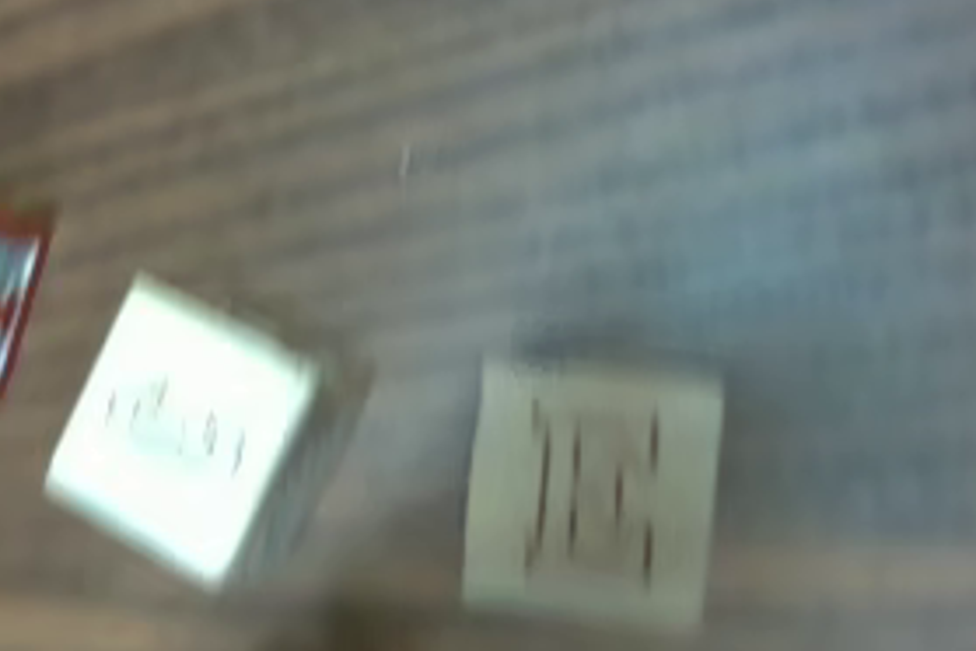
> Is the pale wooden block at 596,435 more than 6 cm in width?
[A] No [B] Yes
A
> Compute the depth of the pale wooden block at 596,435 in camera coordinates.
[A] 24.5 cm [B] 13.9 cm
B
